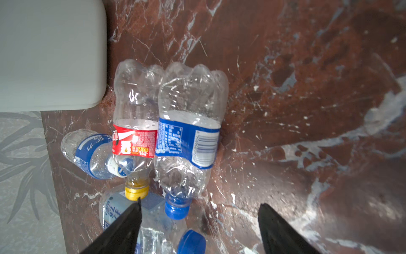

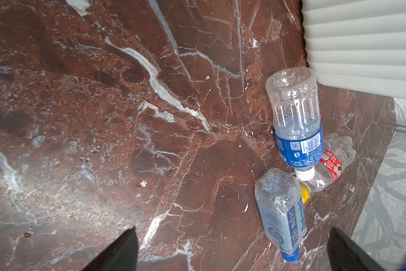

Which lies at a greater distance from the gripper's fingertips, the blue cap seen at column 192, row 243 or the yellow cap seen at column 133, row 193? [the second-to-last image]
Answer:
yellow cap
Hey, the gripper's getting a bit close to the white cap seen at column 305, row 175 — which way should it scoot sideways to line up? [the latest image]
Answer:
right
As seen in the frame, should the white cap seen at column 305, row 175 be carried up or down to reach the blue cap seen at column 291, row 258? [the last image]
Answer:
down
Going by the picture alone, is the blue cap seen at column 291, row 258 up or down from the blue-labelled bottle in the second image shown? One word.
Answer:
down
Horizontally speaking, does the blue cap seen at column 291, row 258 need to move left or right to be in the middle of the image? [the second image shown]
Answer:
left
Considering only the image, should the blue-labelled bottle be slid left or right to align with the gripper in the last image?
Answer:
left
